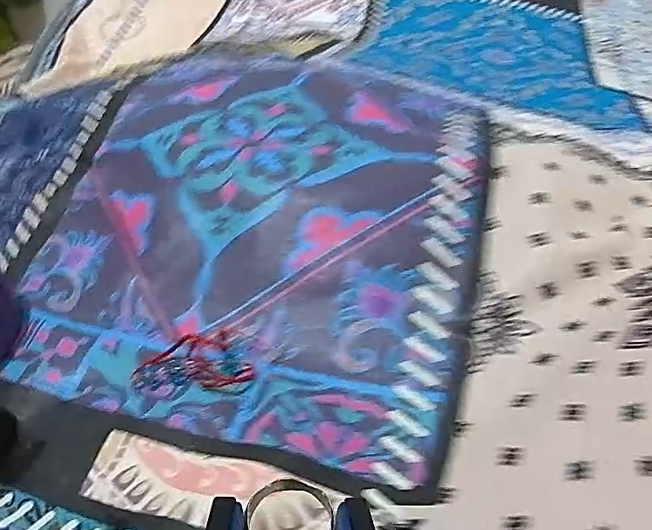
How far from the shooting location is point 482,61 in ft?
1.505

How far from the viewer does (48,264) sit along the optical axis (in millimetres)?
230

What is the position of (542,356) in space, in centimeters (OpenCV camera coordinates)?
(7.4, 2.8, 17.2)

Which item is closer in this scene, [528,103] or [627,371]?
[627,371]

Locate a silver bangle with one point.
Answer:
(289,524)

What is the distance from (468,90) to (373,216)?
0.757ft

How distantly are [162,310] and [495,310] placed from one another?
12.8 centimetres

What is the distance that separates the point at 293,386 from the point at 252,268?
5.3 centimetres

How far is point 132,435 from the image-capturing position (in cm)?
16.7

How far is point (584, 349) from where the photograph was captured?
0.528 ft

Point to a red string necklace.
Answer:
(202, 356)

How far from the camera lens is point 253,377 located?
0.185 metres

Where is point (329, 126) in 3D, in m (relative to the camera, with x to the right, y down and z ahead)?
(0.002, -0.067, 0.254)

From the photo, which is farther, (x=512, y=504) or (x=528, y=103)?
(x=528, y=103)

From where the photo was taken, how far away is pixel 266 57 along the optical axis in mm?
343

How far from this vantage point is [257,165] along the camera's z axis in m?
0.234

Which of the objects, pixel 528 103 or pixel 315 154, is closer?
pixel 315 154

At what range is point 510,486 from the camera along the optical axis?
5.15 inches

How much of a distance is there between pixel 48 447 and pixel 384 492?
11.7 centimetres
